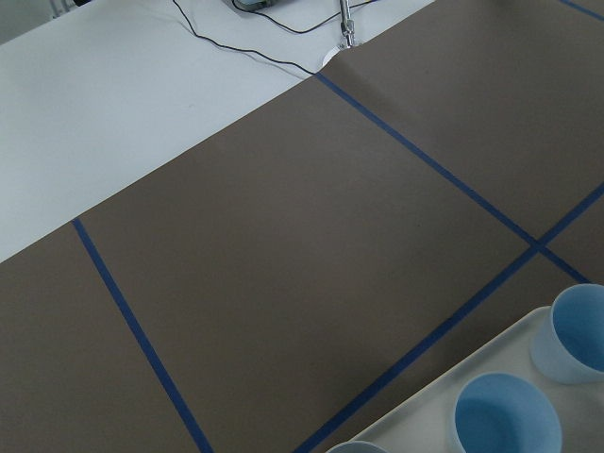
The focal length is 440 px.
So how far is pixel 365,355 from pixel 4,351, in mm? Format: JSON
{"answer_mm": 395}
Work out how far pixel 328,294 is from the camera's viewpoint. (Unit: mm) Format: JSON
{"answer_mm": 480}
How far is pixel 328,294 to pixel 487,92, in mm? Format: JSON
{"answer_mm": 370}
